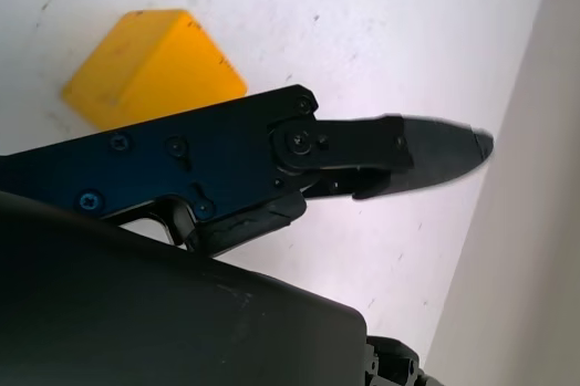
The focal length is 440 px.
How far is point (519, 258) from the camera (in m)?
0.800
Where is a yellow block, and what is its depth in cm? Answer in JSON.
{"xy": [152, 64], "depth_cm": 16.3}
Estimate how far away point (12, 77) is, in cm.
16.8
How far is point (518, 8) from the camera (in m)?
0.656
